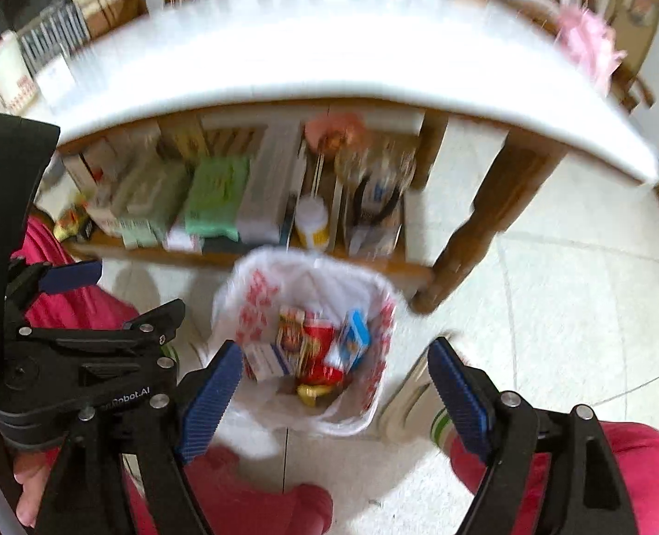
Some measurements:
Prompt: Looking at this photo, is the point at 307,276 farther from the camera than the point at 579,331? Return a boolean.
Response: False

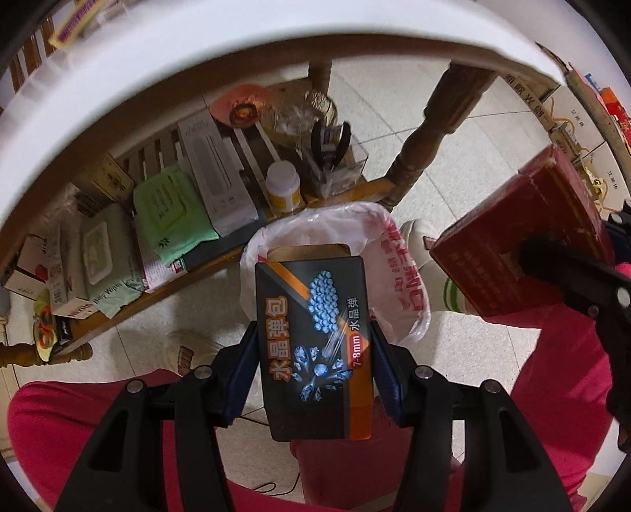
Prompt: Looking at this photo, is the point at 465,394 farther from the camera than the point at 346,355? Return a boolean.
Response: False

